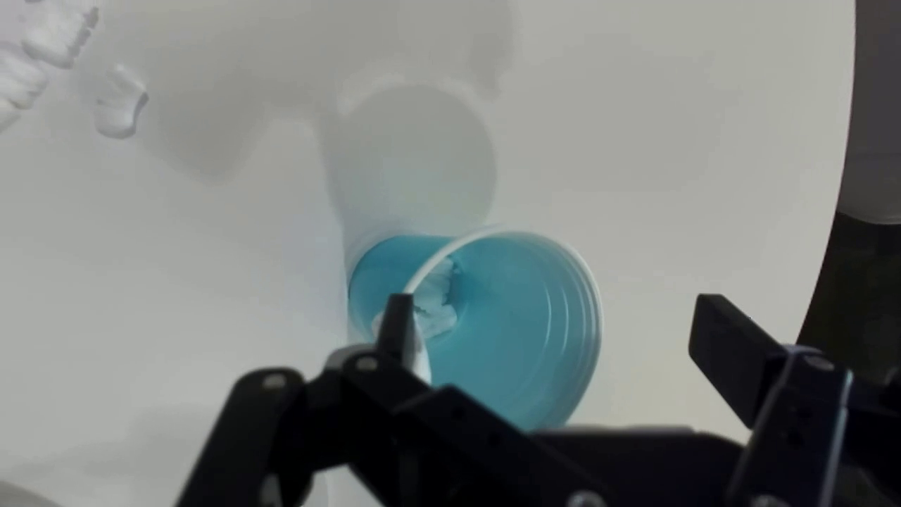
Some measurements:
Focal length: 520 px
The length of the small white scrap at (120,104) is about 2.9 cm.
